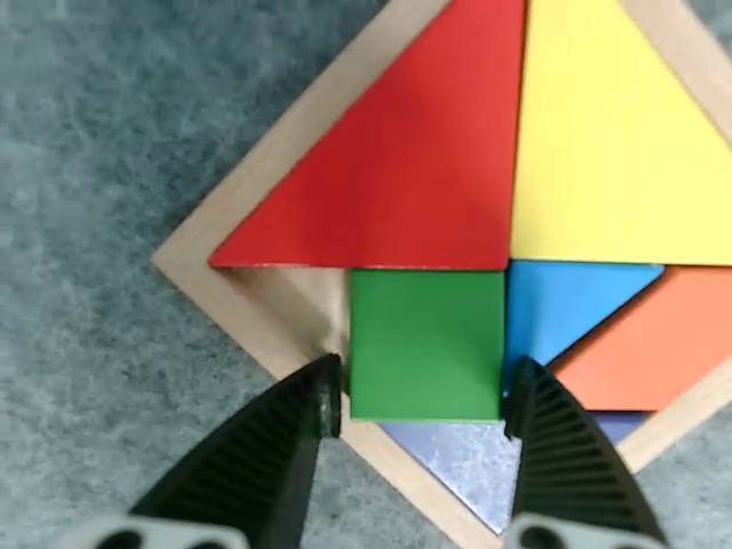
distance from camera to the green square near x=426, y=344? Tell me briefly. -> Depth: 12.1 centimeters.
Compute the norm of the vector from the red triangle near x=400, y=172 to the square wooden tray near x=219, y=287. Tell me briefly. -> Looks like 5.1 centimeters.
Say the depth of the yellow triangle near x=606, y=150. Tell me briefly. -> Estimated at 11.1 centimeters.
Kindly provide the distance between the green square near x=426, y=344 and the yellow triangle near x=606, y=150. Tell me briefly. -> Just about 5.8 centimeters.
